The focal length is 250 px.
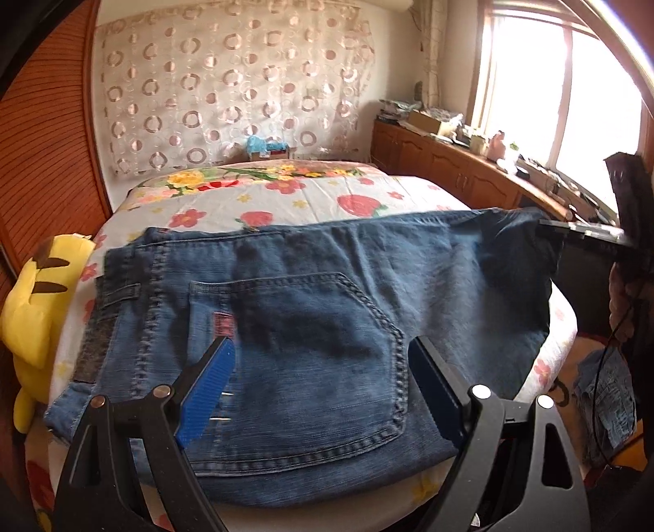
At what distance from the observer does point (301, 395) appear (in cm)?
13.6

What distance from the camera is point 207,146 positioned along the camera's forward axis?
1618 millimetres

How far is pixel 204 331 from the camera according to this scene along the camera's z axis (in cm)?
16.0

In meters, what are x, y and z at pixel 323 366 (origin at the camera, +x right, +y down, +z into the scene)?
(0.002, 0.058, 0.154)

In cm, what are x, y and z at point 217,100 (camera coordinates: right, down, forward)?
(-75.4, -127.4, 141.6)

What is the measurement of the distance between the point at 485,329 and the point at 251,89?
2017 mm

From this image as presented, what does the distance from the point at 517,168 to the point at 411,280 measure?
153.3 cm

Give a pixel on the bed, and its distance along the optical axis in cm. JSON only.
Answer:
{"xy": [285, 201], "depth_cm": 36.5}

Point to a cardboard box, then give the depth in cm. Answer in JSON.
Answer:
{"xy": [427, 121], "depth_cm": 146.4}

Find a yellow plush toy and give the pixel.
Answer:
[36,311]

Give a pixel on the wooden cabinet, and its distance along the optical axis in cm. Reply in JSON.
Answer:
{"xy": [449, 164], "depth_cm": 135.8}

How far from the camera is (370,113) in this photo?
1848 mm

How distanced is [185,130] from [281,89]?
78.0 cm

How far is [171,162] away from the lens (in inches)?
61.90

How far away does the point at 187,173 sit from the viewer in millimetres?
1118

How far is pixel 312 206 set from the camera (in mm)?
360

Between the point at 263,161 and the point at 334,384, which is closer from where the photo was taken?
the point at 334,384

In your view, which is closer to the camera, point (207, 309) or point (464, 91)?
point (207, 309)

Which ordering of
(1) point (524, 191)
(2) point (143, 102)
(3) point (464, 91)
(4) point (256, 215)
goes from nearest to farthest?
(4) point (256, 215) → (1) point (524, 191) → (2) point (143, 102) → (3) point (464, 91)

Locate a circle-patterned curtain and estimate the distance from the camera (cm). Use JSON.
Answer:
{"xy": [228, 94], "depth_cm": 141.9}

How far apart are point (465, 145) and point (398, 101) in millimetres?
736

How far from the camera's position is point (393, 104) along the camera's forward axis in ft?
5.434
